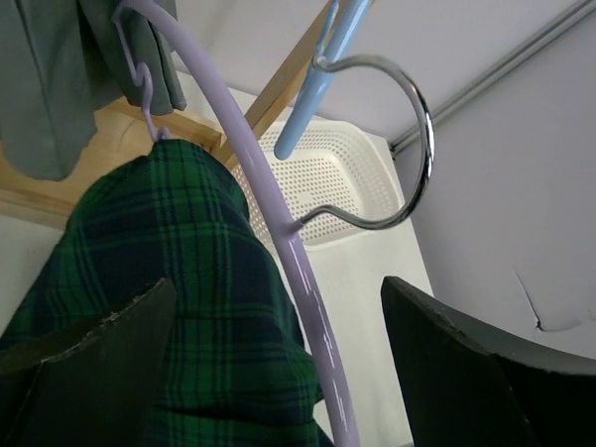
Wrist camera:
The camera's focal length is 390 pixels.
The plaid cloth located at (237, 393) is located 8 cm from the end effector's fingertips.
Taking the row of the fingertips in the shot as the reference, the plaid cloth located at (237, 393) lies below it.
